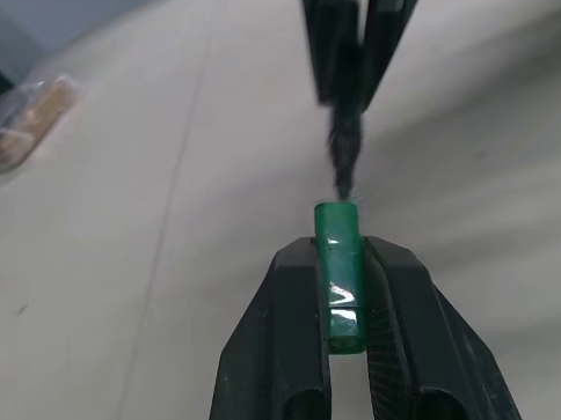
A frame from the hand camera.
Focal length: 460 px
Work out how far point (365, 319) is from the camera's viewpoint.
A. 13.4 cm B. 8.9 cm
B
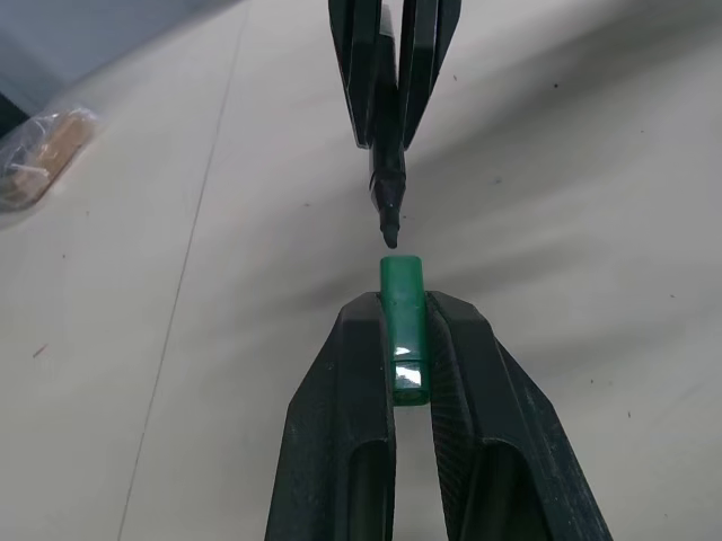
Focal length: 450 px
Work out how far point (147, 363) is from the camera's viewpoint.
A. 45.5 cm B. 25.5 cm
B
